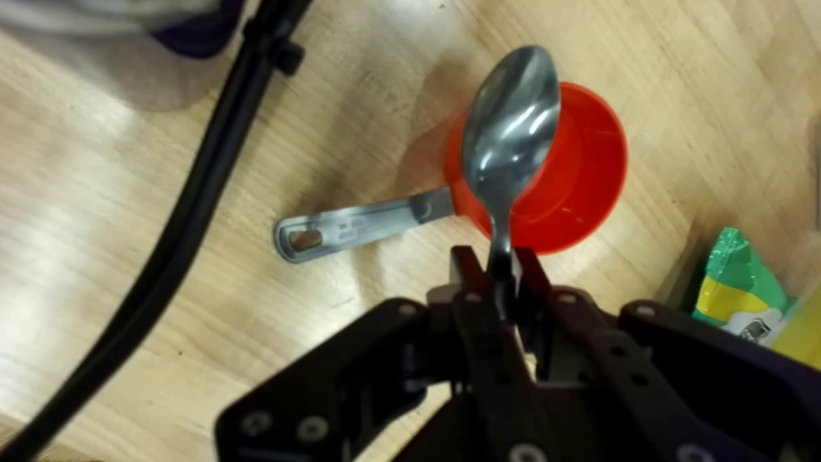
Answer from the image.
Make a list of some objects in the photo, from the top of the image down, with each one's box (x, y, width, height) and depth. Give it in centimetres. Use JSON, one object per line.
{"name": "red measuring cup", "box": [444, 82, 183, 172], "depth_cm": 22.4}
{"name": "green yellow snack packet", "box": [693, 228, 100, 118], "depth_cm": 27.8}

